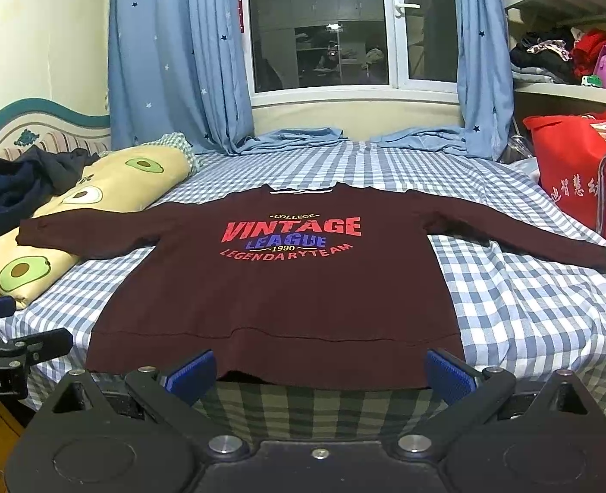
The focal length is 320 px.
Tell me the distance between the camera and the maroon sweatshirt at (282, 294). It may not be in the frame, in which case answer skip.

0.461 m

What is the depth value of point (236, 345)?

0.368 m

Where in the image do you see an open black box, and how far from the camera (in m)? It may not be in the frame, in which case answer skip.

skip

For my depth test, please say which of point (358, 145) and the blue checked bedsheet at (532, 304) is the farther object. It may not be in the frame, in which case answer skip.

Point (358, 145)

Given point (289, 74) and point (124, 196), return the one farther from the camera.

Point (289, 74)

